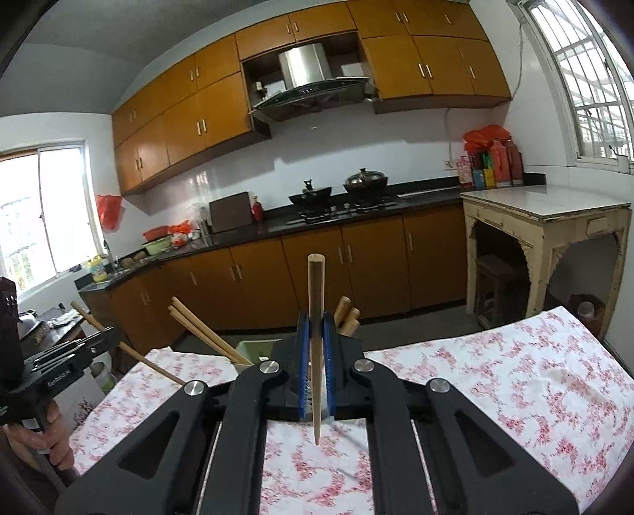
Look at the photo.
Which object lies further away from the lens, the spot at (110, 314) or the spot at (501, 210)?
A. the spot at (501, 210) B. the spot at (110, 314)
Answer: B
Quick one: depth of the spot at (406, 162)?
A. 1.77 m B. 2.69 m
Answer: A
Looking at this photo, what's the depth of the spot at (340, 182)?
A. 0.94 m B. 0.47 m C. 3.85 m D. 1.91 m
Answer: D
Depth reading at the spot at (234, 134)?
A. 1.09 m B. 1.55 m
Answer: B
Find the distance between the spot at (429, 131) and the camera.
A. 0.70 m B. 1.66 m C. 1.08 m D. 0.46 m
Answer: B
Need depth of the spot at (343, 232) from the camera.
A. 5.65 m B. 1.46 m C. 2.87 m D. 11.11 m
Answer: B
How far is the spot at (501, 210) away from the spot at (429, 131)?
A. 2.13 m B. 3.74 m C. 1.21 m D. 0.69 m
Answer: C
